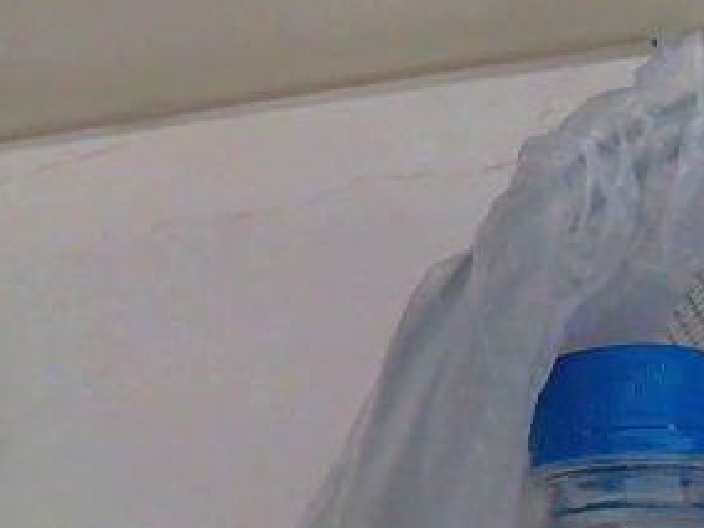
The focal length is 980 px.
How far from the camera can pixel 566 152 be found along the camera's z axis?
0.129 metres

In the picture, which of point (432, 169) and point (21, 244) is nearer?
point (21, 244)

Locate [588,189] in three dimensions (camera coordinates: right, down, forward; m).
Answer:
(0.030, -0.009, 0.128)

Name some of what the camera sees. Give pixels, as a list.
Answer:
- bag [469,392]

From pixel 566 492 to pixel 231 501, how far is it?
26.9 centimetres

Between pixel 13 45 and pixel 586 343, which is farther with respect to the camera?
pixel 13 45

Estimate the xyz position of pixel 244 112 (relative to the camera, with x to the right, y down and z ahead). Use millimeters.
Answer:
(-60, -82, 543)

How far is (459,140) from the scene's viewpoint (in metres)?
0.543

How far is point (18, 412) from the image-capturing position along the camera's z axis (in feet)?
1.344

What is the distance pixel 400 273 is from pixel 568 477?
33.5cm

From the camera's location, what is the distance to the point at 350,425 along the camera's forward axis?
426 millimetres

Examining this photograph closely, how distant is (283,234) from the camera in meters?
0.488

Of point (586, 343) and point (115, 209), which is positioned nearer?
point (586, 343)

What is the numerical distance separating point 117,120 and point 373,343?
20.9 cm

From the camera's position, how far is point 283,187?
1.668ft

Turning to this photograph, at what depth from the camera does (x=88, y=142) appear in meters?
0.514

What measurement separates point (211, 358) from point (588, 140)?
327 mm

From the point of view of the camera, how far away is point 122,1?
0.497 m
